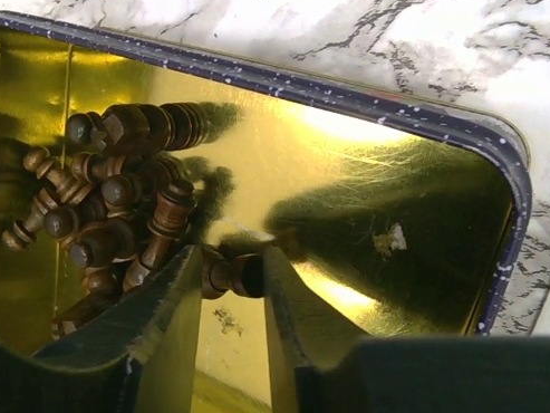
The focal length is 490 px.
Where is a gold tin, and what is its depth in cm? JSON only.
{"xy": [367, 178], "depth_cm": 14.7}
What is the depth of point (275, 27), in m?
0.155
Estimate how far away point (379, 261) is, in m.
0.151
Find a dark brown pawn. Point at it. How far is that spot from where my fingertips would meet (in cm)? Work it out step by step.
Where the fingertips would meet: at (231, 256), depth ≈ 14.9 cm
Dark brown pawn: at (19, 237), depth ≈ 18.9 cm
Ahead = object depth − fingertip depth = 18.9 − 14.9 = 4.0 cm
Right of the fingertips ≈ -8.5 cm
Down from the fingertips ≈ -0.2 cm
Total distance = √(ahead² + right² + down²) = √(4.0² + (-8.5)² + (-0.2)²) = 9.4 cm
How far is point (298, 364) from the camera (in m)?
0.060
